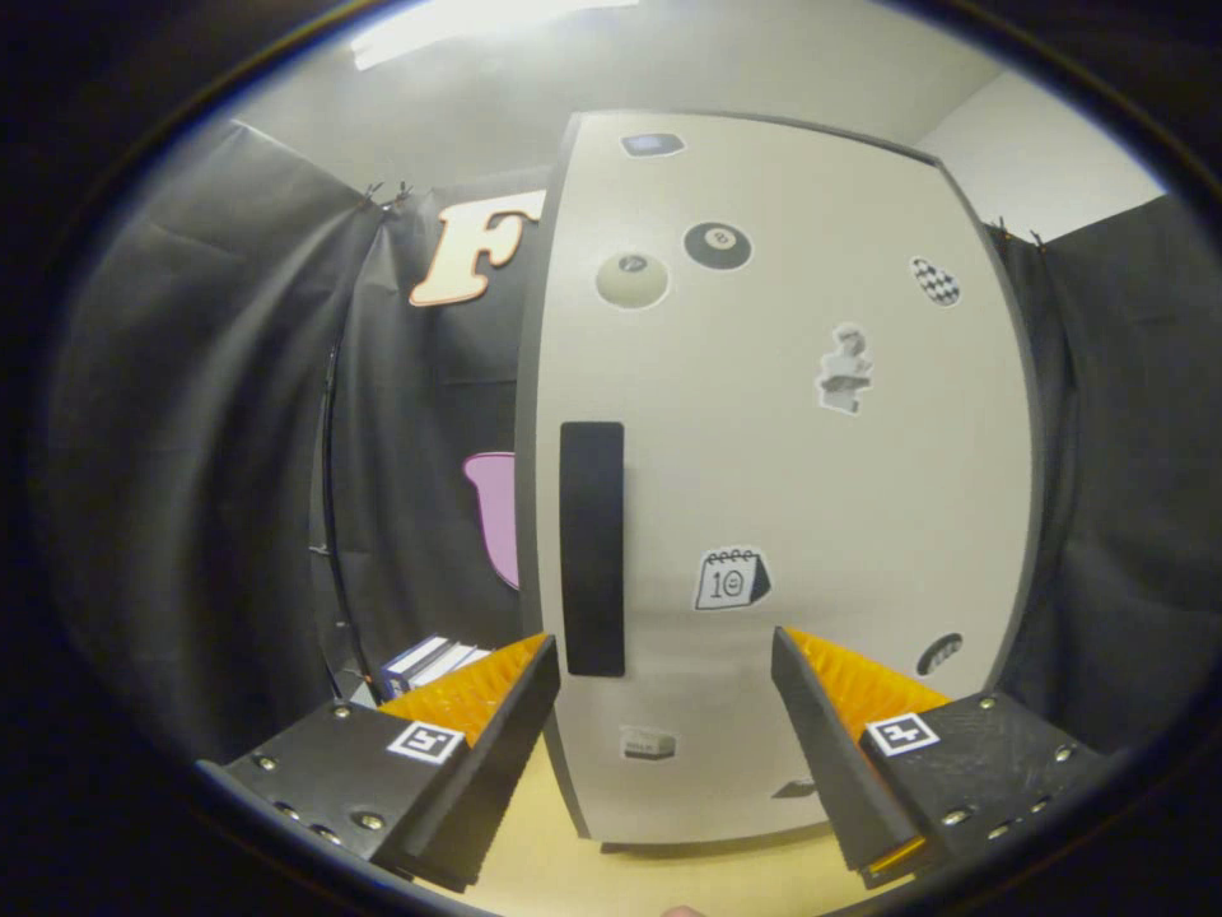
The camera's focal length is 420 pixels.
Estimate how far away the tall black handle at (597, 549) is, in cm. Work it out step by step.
Actual size ~ 3.1 cm
Edge pixels: (560, 549), (624, 549)
Size in the image = 624 - 560 = 64 px
Distance from the camera = focal length * actual size / size in the image = 420 * 3.1 / 64 = 20.3 cm
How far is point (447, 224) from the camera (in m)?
0.617
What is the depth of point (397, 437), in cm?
63.2
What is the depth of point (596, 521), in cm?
19.4
